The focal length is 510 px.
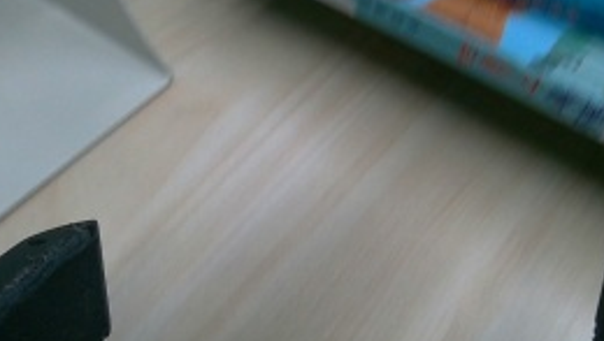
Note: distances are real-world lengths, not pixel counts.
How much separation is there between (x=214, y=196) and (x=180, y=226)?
0.043 feet

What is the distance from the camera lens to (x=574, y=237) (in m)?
0.139

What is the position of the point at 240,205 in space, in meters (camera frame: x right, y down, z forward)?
(-0.017, 0.010, 0.141)

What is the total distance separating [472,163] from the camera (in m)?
0.153

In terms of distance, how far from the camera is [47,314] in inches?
2.64

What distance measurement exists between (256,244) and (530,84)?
0.265ft

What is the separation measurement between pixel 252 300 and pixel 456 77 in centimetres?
10.3

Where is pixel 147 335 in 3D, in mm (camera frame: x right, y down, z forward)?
(-37, 40, 119)

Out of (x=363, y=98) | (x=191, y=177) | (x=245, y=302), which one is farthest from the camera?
(x=363, y=98)

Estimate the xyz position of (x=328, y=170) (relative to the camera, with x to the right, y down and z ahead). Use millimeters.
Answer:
(8, 0, 149)

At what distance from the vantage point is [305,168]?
14.9 centimetres

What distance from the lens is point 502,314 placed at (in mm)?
125

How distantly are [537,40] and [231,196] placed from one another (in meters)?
0.091

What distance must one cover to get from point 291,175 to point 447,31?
0.188 ft

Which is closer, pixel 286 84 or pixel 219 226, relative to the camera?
pixel 219 226

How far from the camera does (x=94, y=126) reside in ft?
0.506

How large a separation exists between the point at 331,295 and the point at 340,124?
0.057 m

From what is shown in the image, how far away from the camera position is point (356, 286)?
0.128m

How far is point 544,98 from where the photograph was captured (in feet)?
0.411

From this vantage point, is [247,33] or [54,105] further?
[247,33]

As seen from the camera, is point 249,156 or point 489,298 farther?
point 249,156

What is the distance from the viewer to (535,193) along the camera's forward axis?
147 mm

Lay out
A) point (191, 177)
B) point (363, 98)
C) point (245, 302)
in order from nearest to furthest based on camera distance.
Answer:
point (245, 302)
point (191, 177)
point (363, 98)
